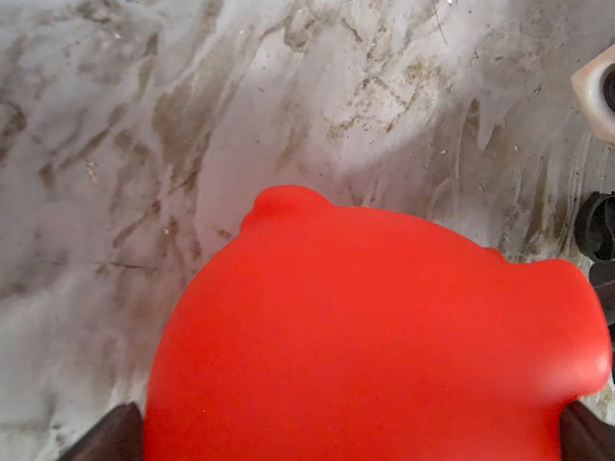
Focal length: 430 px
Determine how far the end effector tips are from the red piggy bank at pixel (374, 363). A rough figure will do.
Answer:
Looks like 1 in.
